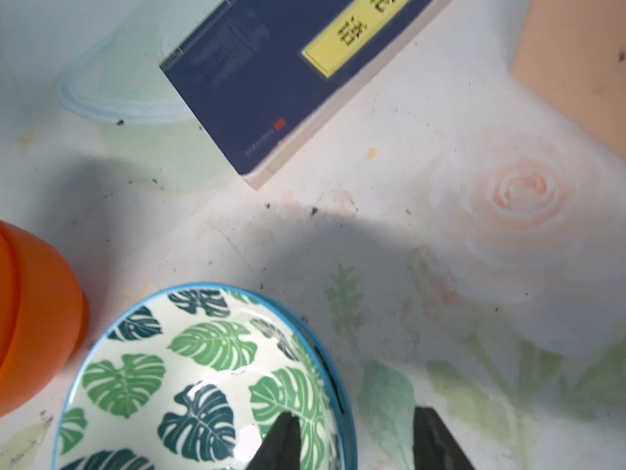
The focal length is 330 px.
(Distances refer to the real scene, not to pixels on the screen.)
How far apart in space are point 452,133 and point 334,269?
0.102 metres

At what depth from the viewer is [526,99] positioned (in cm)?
17.6

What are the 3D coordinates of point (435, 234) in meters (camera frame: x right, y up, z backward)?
(0.070, 0.000, -0.177)

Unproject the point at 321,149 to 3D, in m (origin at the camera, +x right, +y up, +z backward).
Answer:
(0.007, 0.051, -0.212)

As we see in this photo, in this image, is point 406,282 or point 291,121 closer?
point 406,282

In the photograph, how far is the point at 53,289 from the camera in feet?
0.639

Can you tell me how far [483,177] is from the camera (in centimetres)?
17.5

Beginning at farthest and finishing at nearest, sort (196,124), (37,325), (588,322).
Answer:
(196,124) → (37,325) → (588,322)

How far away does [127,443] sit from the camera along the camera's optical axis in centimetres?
15.5

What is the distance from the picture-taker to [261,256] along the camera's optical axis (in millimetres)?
209

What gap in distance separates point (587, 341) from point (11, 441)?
35.3 cm

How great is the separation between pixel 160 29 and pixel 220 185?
6.02 inches

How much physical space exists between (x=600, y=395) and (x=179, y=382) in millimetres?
200

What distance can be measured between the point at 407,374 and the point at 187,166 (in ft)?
0.640

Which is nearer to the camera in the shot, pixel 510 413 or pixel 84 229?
pixel 510 413

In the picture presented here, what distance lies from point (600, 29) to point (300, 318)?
7.33 inches

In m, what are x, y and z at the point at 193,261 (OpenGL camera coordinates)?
(-0.077, -0.017, -0.224)

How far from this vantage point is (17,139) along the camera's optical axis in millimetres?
310

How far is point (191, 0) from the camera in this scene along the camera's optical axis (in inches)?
11.14

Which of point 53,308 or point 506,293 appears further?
point 53,308

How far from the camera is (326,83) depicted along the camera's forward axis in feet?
0.675

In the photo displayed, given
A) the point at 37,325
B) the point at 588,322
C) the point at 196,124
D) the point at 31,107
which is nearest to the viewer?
the point at 588,322

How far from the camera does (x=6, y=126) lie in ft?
1.047
